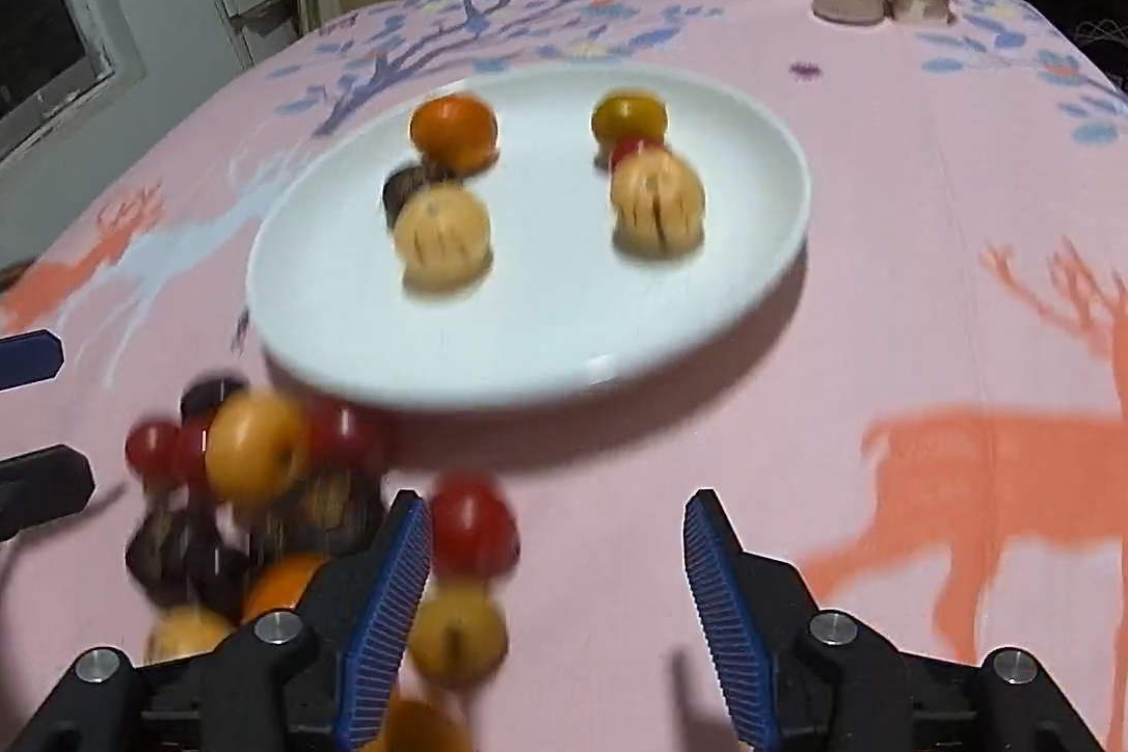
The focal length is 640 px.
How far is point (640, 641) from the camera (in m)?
0.164
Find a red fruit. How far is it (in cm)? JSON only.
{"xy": [345, 435], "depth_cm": 20.9}
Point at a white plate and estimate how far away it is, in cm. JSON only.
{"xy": [564, 314], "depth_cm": 25.5}
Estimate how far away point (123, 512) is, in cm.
22.3
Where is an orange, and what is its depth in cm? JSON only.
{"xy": [454, 131], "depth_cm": 32.0}
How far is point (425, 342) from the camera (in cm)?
25.6
